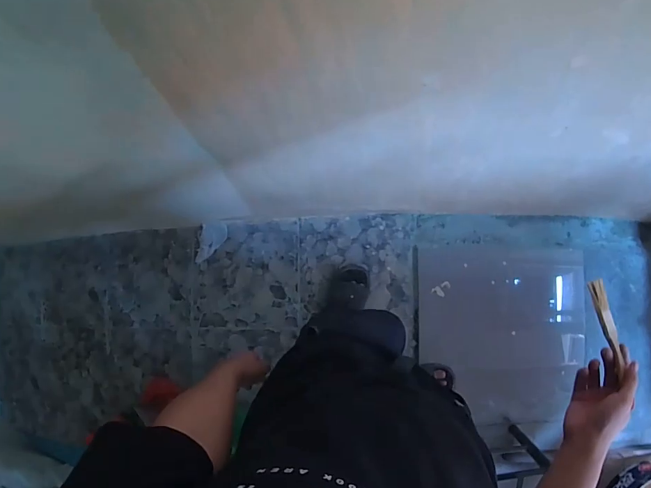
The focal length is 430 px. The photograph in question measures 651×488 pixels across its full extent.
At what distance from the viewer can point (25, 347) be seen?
5.366 ft

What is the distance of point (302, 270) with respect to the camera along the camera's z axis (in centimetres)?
149.5

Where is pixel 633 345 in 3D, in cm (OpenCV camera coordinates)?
(112.9, 33.3, 123.5)

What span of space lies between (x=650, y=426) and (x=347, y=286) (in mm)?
1307

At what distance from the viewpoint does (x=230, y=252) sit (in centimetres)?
154.8

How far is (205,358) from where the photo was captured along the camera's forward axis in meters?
1.511

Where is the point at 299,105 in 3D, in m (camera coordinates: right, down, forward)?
(-0.046, -0.249, 0.737)

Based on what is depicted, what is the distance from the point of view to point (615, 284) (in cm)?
130.2

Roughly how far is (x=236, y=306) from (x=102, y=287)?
0.645m

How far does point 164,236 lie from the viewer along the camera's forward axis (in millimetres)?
1599

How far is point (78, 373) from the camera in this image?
1.606m

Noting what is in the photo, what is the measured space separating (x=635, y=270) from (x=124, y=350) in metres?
2.022

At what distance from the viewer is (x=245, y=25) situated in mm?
515

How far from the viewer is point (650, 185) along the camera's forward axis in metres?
0.972

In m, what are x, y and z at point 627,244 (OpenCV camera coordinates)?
(1.148, -0.034, 1.337)
